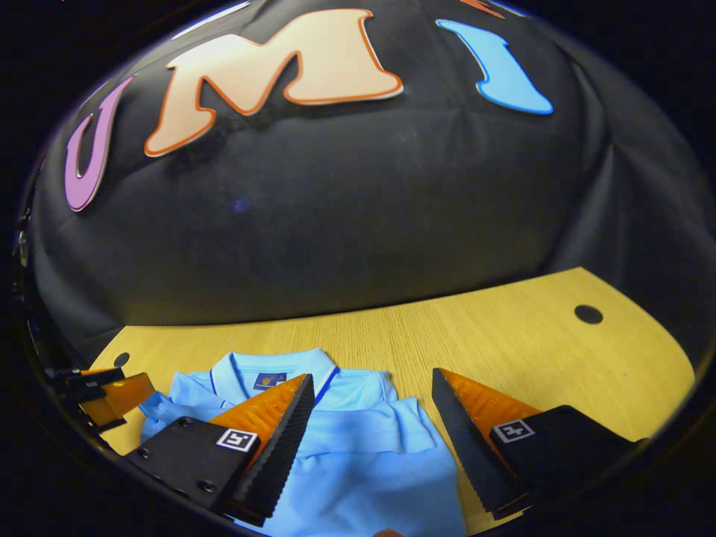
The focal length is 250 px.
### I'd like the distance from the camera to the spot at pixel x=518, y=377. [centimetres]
18.9

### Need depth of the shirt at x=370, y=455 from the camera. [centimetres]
14.4

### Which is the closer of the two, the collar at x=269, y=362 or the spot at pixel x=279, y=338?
collar at x=269, y=362

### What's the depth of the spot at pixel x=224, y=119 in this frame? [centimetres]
20.6

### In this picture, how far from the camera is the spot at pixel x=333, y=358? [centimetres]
28.0

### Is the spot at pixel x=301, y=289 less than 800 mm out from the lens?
Yes.

